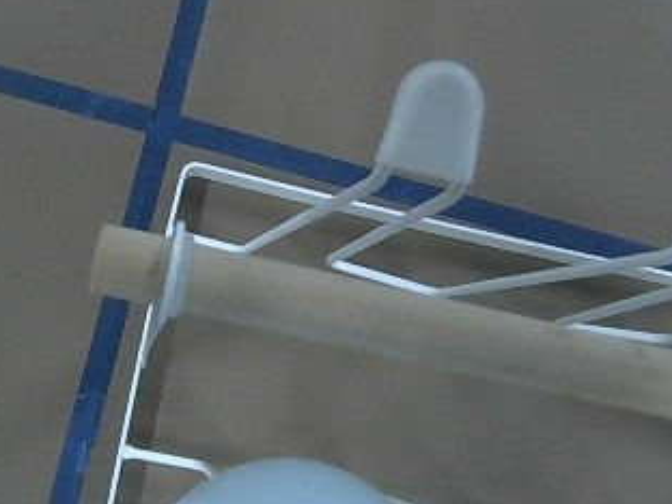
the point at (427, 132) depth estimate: 21.8 cm
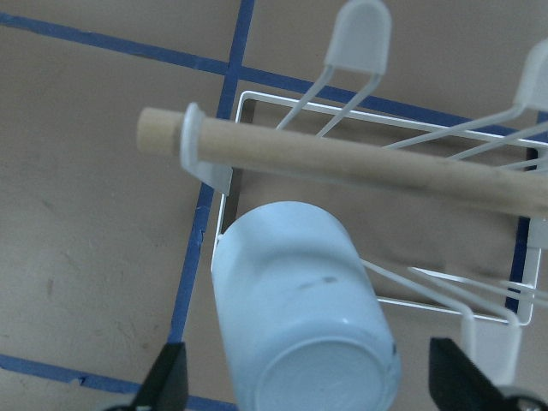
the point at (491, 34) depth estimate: 29.7 cm
